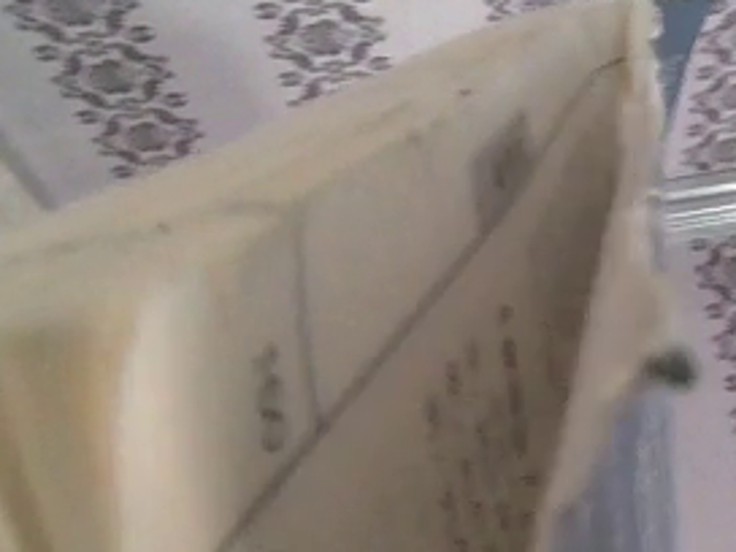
Q: I'm checking: the point at (x=696, y=510) further than 1000 millimeters from the camera? Return a boolean.
A: False
Q: Say which is more distant from the camera: the point at (x=431, y=31) or the point at (x=713, y=193).
A: The point at (x=713, y=193).
Q: Say the depth of the point at (x=41, y=171). In mm, please. A rough figure will do.
A: Around 737 millimeters.
Q: Is the point at (x=672, y=234) less than 1100 millimeters away from where the picture was taken? Return a boolean.
A: True
